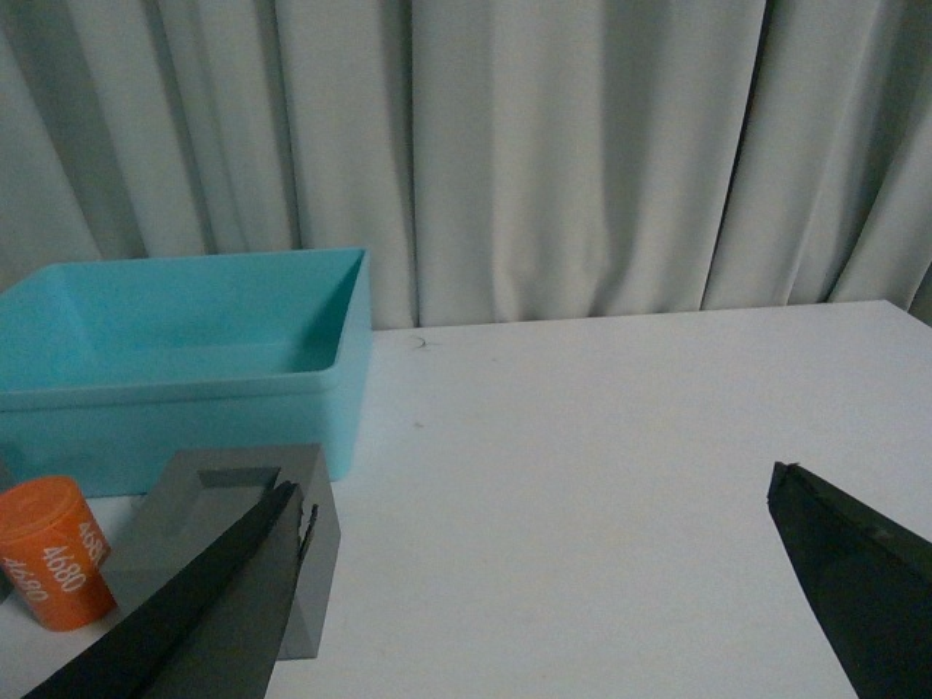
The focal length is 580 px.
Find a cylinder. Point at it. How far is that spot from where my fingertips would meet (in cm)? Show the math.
Where the fingertips would meet: at (512, 486), depth ≈ 10.0 cm
Cylinder: at (53, 551), depth ≈ 30.6 cm
Forward = object depth − fingertip depth = 30.6 − 10.0 = 20.6 cm
Right of the fingertips ≈ -22.9 cm
Down from the fingertips ≈ 8.2 cm
Distance = √(forward² + right² + down²) = √(20.6² + (-22.9)² + 8.2²) = 31.9 cm
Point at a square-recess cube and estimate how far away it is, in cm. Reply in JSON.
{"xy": [179, 529], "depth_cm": 30.3}
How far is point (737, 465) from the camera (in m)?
0.440
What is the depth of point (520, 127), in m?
0.540
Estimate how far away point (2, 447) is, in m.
0.393
